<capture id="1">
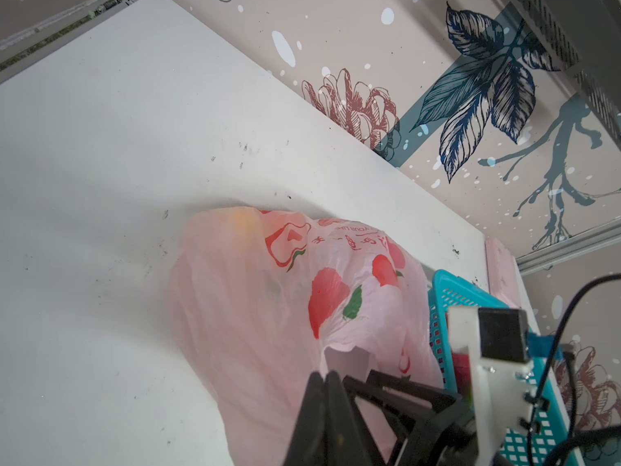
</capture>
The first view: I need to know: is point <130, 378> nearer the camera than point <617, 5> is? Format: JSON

{"value": true}

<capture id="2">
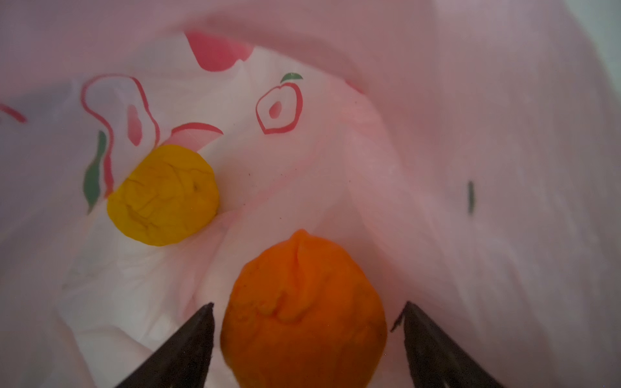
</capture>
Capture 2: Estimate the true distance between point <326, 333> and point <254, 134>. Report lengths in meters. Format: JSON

{"value_m": 0.17}

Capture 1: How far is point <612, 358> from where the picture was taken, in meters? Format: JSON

{"value_m": 0.63}

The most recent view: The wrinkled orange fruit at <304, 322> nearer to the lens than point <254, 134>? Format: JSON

{"value": true}

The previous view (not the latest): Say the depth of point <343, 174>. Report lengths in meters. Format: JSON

{"value_m": 0.55}

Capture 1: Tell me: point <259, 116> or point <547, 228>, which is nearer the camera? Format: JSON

{"value": "point <259, 116>"}

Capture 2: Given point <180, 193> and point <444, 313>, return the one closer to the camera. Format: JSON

{"value": "point <444, 313>"}

